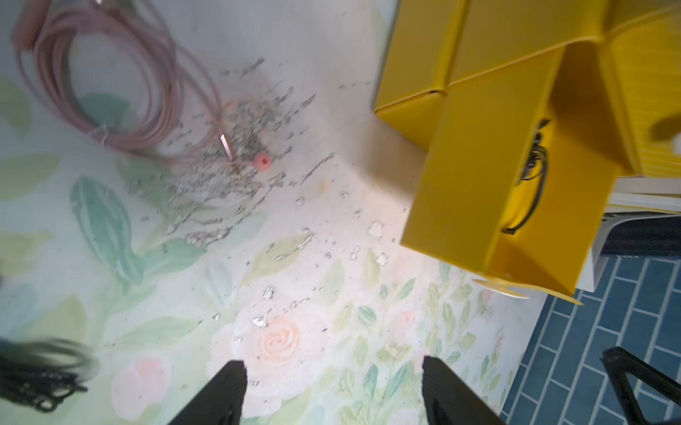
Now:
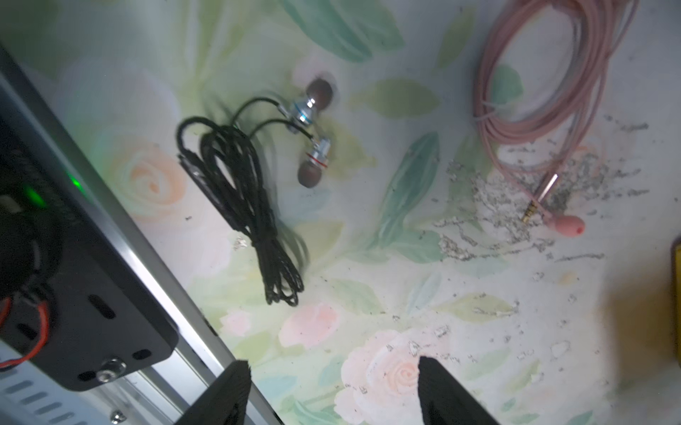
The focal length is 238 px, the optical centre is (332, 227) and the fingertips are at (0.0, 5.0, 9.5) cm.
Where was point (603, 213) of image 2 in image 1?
[299, 130]
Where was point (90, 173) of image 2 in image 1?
out of view
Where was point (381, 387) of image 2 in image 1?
[267, 368]
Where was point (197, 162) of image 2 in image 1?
out of view
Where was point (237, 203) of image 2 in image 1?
out of view
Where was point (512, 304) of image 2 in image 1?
[304, 232]
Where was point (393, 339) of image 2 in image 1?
[234, 331]
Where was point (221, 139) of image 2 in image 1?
out of view
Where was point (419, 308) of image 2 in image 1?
[228, 294]
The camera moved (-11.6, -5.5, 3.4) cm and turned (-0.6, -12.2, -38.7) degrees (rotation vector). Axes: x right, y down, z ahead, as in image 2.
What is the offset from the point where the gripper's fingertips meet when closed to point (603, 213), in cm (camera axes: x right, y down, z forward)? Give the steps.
Match in image 1: (299, 130)
Lens distortion: small
With the camera's turn undone = (299, 130) rotated by (0.6, 12.2, 38.7) degrees = (417, 143)
Parallax in x = 417 - 603 = -186 px
Pixels from centre = 417 - 332 = 85 px
Depth = (focal length * move right - pixels from centre * move ahead) / parallax = (238 * (-11.6) - 85 * 3.4) / (-186) = (-2760.8 - 289) / (-186) = -3049.8 / (-186) = 16.4 cm
Right of the camera = (x - centre x) * depth / focal length = (603 - 332) * 16.4 / 238 = 18.7 cm
Down from the camera = (y - centre y) * depth / focal length = (213 - 227) * 16.4 / 238 = -1.0 cm
From the fingertips = (right, down, depth) - fingertips = (18.7, -1.0, 16.4) - (0.0, 5.0, 9.5) = (18.7, -6.0, 6.9) cm
If I closed now, would that point be between the fingertips? no
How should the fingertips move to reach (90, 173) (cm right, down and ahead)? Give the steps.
Match in image 1: out of view, so can't triangulate
Depth: about 10.7 cm
Right of the camera = (x - centre x) * depth / focal length = (90 - 332) * 10.7 / 238 = -10.9 cm
Down from the camera = (y - centre y) * depth / focal length = (173 - 227) * 10.7 / 238 = -2.4 cm
From the fingertips = (right, down, depth) - fingertips = (-10.9, -2.4, 10.7) - (0.0, 5.0, 9.5) = (-10.9, -7.4, 1.2) cm
If I closed now, would that point be between the fingertips? no
